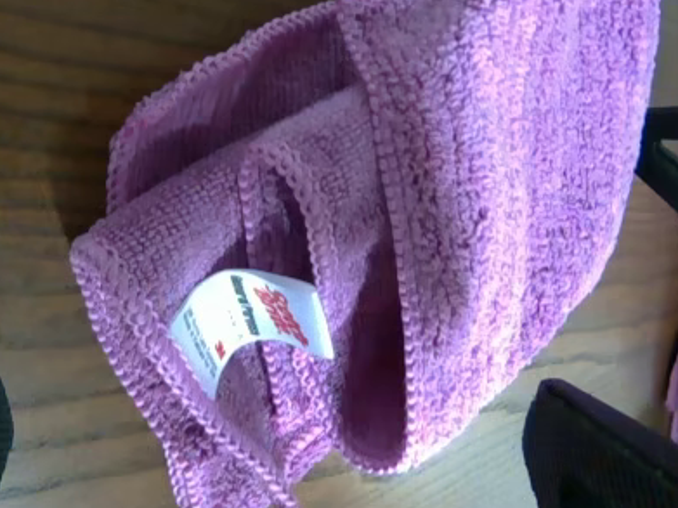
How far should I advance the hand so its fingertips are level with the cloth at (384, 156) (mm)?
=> 26 mm
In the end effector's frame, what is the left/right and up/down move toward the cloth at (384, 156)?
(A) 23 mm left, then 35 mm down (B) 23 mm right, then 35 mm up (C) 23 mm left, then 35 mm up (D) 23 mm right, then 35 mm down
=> (B)
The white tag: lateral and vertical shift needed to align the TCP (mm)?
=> 2 mm left, then 11 mm up
